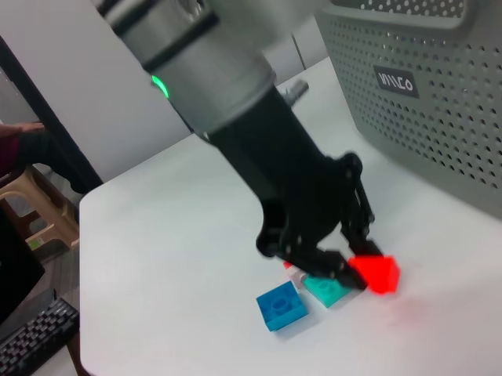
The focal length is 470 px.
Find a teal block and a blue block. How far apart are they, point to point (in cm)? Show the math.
Teal block: pixel (329, 291), depth: about 35.4 cm
Blue block: pixel (281, 306), depth: about 36.1 cm
Offset in the image plane: about 3.7 cm
Depth offset = 36.1 - 35.4 = 0.7 cm
Straight-line distance = sqrt(offset in the image plane^2 + depth offset^2) = sqrt(3.7^2 + 0.7^2) = 3.8 cm
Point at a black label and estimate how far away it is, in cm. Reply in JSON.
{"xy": [399, 81], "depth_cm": 36.5}
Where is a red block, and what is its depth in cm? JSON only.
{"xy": [376, 274], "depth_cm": 31.2}
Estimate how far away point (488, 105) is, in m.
0.289
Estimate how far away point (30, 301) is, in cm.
95.2
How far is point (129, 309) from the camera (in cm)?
46.0
